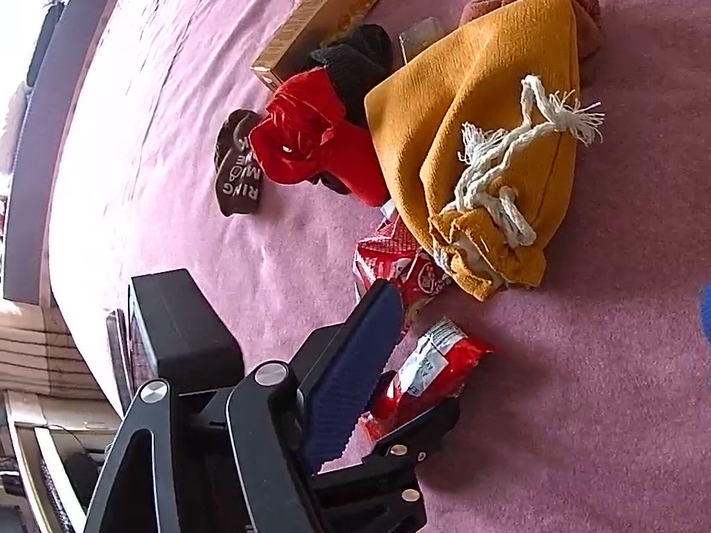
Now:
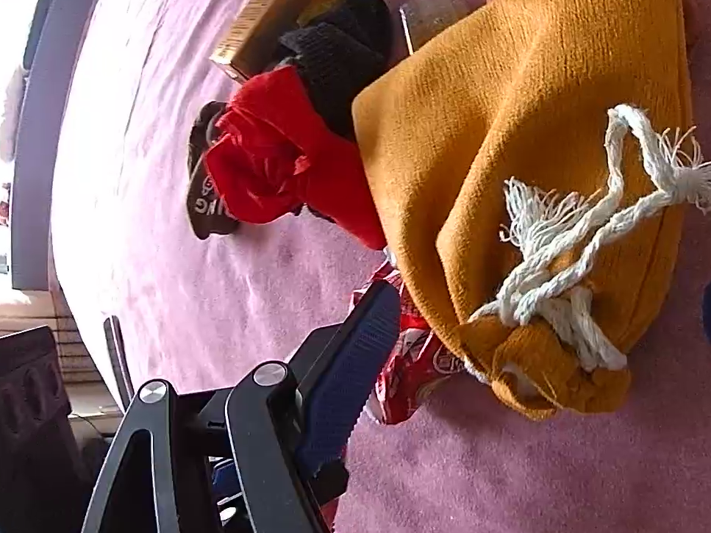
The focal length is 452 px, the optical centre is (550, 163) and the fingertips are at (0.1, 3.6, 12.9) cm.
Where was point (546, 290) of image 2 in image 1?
[482, 180]
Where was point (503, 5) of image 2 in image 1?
[467, 28]
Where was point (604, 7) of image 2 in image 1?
[524, 24]
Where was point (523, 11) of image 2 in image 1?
[479, 30]
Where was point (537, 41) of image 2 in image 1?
[484, 46]
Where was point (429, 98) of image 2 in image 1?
[419, 86]
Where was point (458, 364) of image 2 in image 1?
[432, 283]
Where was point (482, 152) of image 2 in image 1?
[448, 114]
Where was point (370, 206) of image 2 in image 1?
[375, 162]
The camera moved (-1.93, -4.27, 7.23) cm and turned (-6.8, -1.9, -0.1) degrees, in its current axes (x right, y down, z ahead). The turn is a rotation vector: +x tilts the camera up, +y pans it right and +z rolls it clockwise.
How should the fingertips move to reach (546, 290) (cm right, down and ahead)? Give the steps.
Same point in image 1: (482, 180)
Lens distortion: small
With the camera's turn undone = (482, 180) rotated by (6.8, 1.9, 0.1) degrees = (497, 126)
Shift in y = 126 − 290 = -164 px
Pixels from centre = 126 − 163 = -37 px
Depth = (focal length × move down − pixels from centre × move ahead) / shift = (452 × (-4.27) − (-37) × 7.23) / (-164) = (-1930.04 − (-267.51)) / (-164) = -1662.53 / (-164) = 10.1 cm
Right of the camera = (x − centre x) × depth / focal length = (546 − 550) × 10.1 / 452 = -0.1 cm
Down from the camera = (y − centre y) × depth / focal length = (290 − 163) × 10.1 / 452 = 2.8 cm
Offset = (right, down, depth) − fingertips = (-0.1, 2.8, 10.1) − (0.1, 3.6, 12.9) = (-0.2, -0.8, -2.8) cm
Between the fingers? maybe
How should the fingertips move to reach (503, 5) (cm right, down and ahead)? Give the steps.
Same point in image 1: (467, 28)
Lens distortion: small
With the camera's turn undone = (467, 28) rotated by (6.8, 1.9, 0.1) degrees = (479, -32)
Shift in y = -32 − 5 = -37 px
Pixels from centre = -32 − 163 = -195 px
Depth = (focal length × move down − pixels from centre × move ahead) / shift = (452 × (-4.27) − (-195) × 7.23) / (-37) = (-1930.04 − (-1409.85)) / (-37) = -520.19 / (-37) = 14.1 cm
Right of the camera ≈ -1.5 cm
Down from the camera ≈ -5.2 cm
Offset = (right, down, depth) − fingertips = (-1.5, -5.2, 14.1) − (0.1, 3.6, 12.9) = (-1.6, -8.8, 1.2) cm
Between the fingers? no
